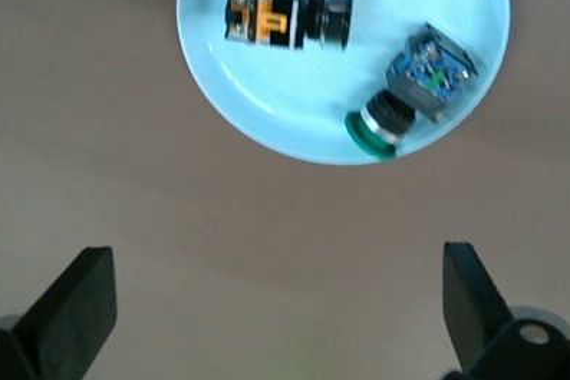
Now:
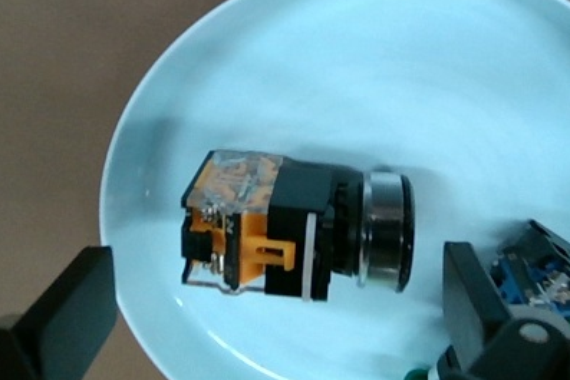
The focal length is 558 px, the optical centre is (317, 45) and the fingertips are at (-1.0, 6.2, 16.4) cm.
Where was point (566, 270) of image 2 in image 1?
[436, 43]
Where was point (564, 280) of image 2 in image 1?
[435, 48]
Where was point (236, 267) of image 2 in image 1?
[254, 30]
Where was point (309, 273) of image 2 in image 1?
[293, 34]
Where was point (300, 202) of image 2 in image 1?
out of view
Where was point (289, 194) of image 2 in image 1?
out of view
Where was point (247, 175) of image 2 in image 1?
out of view
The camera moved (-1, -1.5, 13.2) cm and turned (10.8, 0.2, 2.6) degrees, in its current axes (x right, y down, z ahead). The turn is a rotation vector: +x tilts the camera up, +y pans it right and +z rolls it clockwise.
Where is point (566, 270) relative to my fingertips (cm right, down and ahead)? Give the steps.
Match in image 1: (436, 43)
Lens distortion: small
With the camera's turn undone = (436, 43) rotated by (-10.8, -0.2, -2.6) degrees = (438, 144)
Shift in x = 438 − 566 = -128 px
Pixels from centre = 438 − 317 = 121 px
Depth = (focal length × move right − pixels from centre × move ahead) ÷ shift = (558 × (-1) − 121 × 13.2) ÷ (-128) = (-558 − 1597.2) ÷ (-128) = -2155.2 ÷ (-128) = 16.8 cm
Right of the camera = (x − centre x) × depth ÷ focal length = (566 − 317) × 16.8 ÷ 558 = 7.5 cm
Down from the camera = (y − centre y) × depth ÷ focal length = (270 − 45) × 16.8 ÷ 558 = 6.8 cm
Offset = (right, down, depth) − fingertips = (7.5, 6.8, 16.8) − (-1.0, 6.2, 16.4) = (8.5, 0.6, 0.4) cm
Between the fingers? no
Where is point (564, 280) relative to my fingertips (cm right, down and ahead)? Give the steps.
Match in image 1: (435, 48)
Lens distortion: small
With the camera's turn undone = (435, 48) rotated by (-10.8, -0.2, -2.6) degrees = (438, 149)
Shift in y = 149 − 280 = -131 px
Pixels from centre = 149 − 45 = 104 px
Depth = (focal length × move down − pixels from centre × move ahead) ÷ shift = (558 × (-1.5) − 104 × 13.2) ÷ (-131) = (-837 − 1372.8) ÷ (-131) = -2209.8 ÷ (-131) = 16.9 cm
Right of the camera = (x − centre x) × depth ÷ focal length = (564 − 317) × 16.9 ÷ 558 = 7.5 cm
Down from the camera = (y − centre y) × depth ÷ focal length = (280 − 45) × 16.9 ÷ 558 = 7.1 cm
Offset = (right, down, depth) − fingertips = (7.5, 7.1, 16.9) − (-1.0, 6.2, 16.4) = (8.5, 0.9, 0.5) cm
Between the fingers? no
